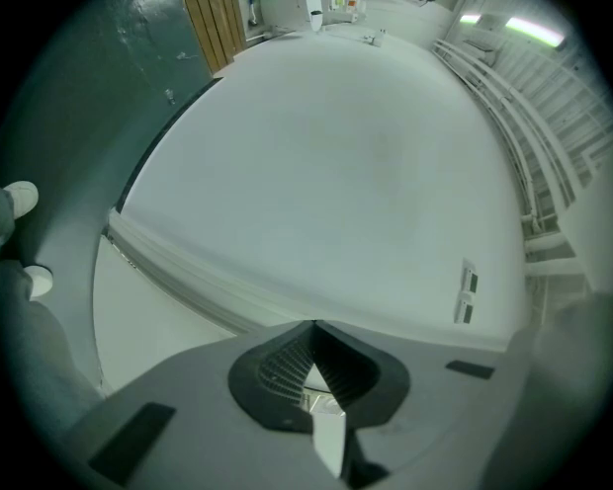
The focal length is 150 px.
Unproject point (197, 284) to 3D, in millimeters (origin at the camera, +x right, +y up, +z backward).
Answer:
(-300, -107, -350)

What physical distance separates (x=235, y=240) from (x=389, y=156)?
56.8 centimetres

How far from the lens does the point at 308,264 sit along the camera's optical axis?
1.257 ft

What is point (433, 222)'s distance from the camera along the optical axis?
16.29 inches

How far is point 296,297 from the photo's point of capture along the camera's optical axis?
0.368 meters

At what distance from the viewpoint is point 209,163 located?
17.07 inches

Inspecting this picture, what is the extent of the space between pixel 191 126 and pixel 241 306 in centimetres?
78.6

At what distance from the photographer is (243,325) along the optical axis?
334 mm

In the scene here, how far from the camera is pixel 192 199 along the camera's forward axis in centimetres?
41.1

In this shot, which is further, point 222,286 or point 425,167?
point 425,167

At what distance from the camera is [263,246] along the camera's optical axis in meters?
0.389

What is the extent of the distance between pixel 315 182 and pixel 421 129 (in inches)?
22.94

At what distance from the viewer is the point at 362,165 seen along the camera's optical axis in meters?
0.438

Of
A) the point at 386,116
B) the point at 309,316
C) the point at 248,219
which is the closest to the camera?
the point at 309,316

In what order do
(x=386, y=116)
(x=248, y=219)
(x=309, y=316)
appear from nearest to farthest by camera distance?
(x=309, y=316)
(x=248, y=219)
(x=386, y=116)

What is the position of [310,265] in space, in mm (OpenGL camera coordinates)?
(11, -53, -383)

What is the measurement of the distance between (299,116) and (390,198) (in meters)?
0.459

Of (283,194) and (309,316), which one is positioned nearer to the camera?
(309,316)

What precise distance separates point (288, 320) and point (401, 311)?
0.321m

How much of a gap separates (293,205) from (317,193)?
0.082 m

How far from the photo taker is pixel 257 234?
39.4 cm

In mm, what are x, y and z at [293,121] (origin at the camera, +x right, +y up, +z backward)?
(-52, 468, -465)
